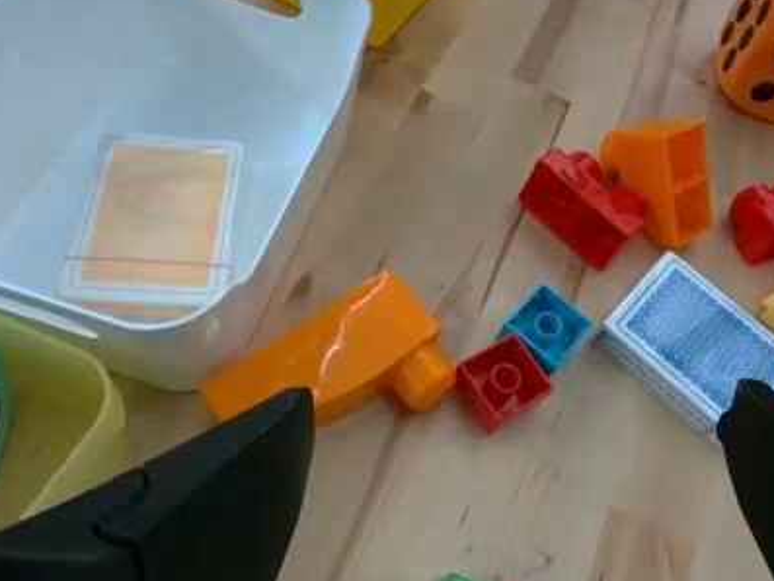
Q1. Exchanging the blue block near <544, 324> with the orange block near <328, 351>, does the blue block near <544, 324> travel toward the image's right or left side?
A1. Left

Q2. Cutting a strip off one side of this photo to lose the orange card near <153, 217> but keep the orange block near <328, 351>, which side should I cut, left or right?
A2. Left

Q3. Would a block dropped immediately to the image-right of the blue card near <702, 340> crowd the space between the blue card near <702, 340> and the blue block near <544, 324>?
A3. No

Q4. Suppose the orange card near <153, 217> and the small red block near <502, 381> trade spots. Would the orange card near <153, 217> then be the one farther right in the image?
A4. Yes

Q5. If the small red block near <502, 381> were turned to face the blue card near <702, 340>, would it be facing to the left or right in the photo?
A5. Right

